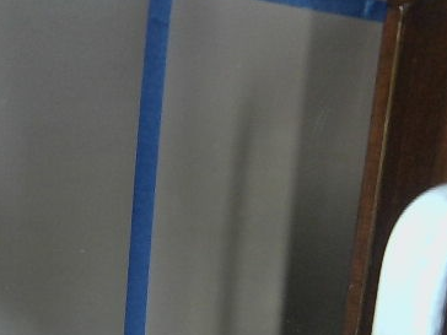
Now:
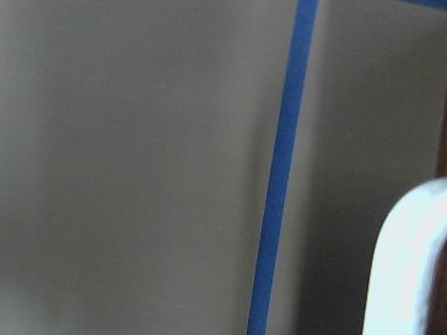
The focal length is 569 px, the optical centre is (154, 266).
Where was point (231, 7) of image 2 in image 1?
[75, 15]
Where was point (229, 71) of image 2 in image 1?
[78, 84]
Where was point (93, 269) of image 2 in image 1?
out of view
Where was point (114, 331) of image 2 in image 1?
out of view
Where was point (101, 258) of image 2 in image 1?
out of view
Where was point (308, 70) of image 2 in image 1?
[167, 79]
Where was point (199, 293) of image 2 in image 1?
[66, 322]
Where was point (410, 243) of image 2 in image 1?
moved
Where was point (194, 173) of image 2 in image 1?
[49, 194]
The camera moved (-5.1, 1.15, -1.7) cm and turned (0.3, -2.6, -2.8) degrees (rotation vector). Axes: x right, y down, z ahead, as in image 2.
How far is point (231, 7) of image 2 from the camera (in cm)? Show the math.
Match in image 1: (75, 15)
Lens distortion: small
With the camera's turn undone = (75, 15) rotated by (-0.3, 2.6, 2.8) degrees = (113, 17)
Shift in x = 113 - 231 = -118 px
Pixels from centre = 113 - 154 = -41 px
Depth = (focal length * move right - pixels from centre * move ahead) / shift = (569 * (-5.1) - (-41) * (-1.7)) / (-118) = (-2901.9 - 69.7) / (-118) = -2971.6 / (-118) = 25.2 cm
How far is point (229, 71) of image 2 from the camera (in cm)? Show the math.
Match in image 1: (78, 84)
Lens distortion: small
With the camera's turn undone = (78, 84) rotated by (-0.3, 2.6, 2.8) degrees = (113, 85)
Shift in x = 113 - 229 = -116 px
Pixels from centre = 113 - 154 = -41 px
Depth = (focal length * move right - pixels from centre * move ahead) / shift = (569 * (-5.1) - (-41) * (-1.7)) / (-116) = (-2901.9 - 69.7) / (-116) = -2971.6 / (-116) = 25.6 cm
